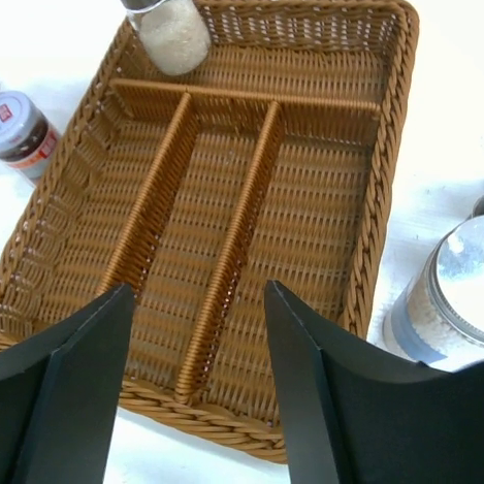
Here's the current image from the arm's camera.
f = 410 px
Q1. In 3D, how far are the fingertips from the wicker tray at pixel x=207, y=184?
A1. 25.0 centimetres

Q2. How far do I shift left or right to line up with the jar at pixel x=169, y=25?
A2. 2.9 centimetres left

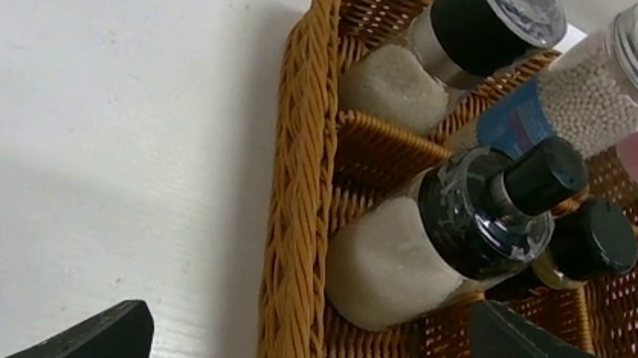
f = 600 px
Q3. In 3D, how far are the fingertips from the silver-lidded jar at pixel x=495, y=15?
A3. 18.6 centimetres

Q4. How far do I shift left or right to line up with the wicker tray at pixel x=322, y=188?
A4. 0.3 centimetres right

